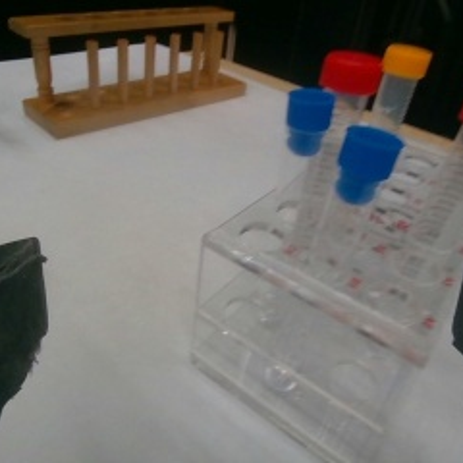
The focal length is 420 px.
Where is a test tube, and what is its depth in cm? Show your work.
Position in the image: (352, 68)
Endpoints: (307, 247), (356, 52)
Apparent size = √((356 - 307)² + (247 - 52)²) = 201 px
Physical size ≈ 7.3 cm
Distance = focal length × physical size / apparent size = 420 × 7.3 / 201 = 15.3 cm
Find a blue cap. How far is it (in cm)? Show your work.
Position in the image: (373, 145)
Endpoints: (346, 201), (379, 129)
Apparent size = √((379 - 346)² + (201 - 129)²) = 79 px
Physical size ≈ 2.2 cm
Distance = focal length × physical size / apparent size = 420 × 2.2 / 79 = 11.7 cm
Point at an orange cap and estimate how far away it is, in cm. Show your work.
Position in the image: (406, 58)
Endpoints: (384, 55), (427, 66)
Apparent size = √((427 - 384)² + (66 - 55)²) = 44 px
Physical size ≈ 2.1 cm
Distance = focal length × physical size / apparent size = 420 × 2.1 / 44 = 20.0 cm
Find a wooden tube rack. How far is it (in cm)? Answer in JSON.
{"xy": [99, 107], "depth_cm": 38.9}
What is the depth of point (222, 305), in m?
0.162
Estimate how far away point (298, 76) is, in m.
1.535
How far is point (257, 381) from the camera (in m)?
0.166
